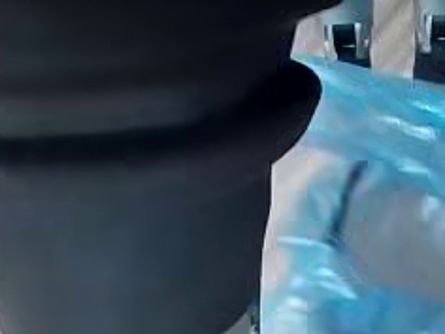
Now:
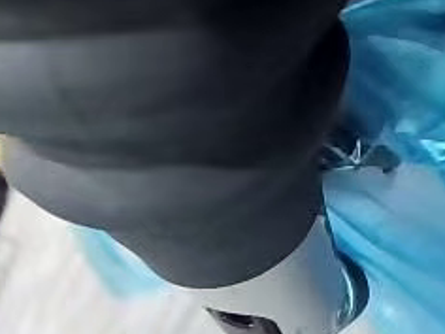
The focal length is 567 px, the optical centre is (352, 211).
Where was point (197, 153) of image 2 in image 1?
on the gripper
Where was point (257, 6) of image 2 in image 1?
on the gripper
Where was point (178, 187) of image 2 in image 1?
on the gripper
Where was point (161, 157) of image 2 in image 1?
on the gripper
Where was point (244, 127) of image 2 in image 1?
on the gripper
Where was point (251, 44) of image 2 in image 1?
on the gripper
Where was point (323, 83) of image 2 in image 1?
on the gripper
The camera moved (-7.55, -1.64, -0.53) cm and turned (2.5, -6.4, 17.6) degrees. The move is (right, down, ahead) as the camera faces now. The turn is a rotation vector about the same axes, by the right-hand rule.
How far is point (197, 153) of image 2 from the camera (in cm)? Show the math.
In image 1: it moves with the camera, so can't triangulate
Estimated depth ≈ 7.8 cm
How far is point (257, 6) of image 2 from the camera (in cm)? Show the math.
In image 1: it moves with the camera, so can't triangulate
Estimated depth ≈ 7.5 cm
